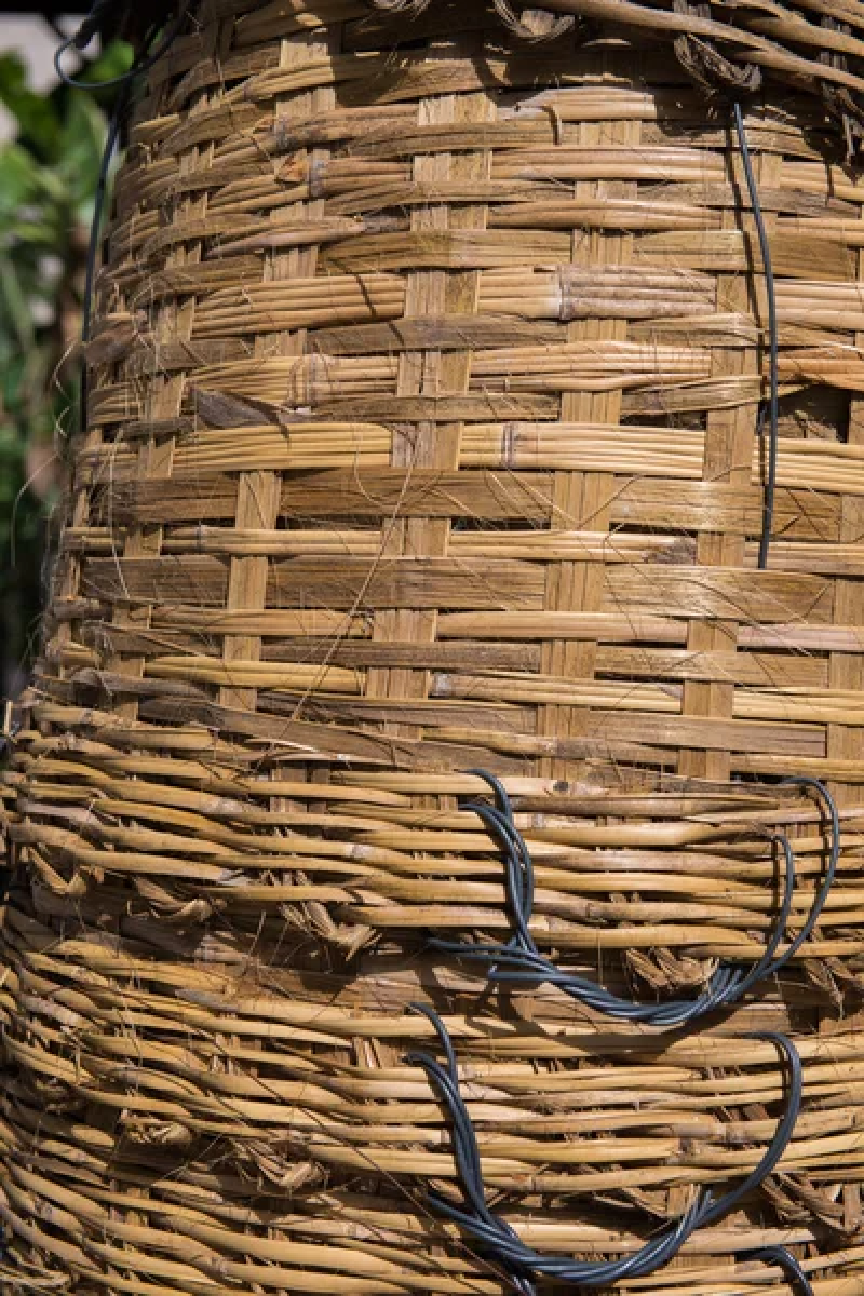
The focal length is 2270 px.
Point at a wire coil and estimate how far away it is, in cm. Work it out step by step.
Position in the image: (595, 994)
Opposite edges: (435, 938), (811, 934)
Apparent size = √((811 - 435)² + (938 - 934)²) = 376 px
Physical size ≈ 17.7 cm
Depth = focal length × physical size / apparent size = 2270 × 17.7 / 376 = 106.9 cm
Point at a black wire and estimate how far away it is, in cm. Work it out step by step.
Position in the image: (772, 348)
Opposite edges: (737, 102), (767, 564)
Apparent size = √((767 - 737)² + (564 - 102)²) = 463 px
Physical size ≈ 22.4 cm
Depth = focal length × physical size / apparent size = 2270 × 22.4 / 463 = 109.8 cm
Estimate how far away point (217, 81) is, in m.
1.207
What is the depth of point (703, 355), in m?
1.101
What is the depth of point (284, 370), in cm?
114.1
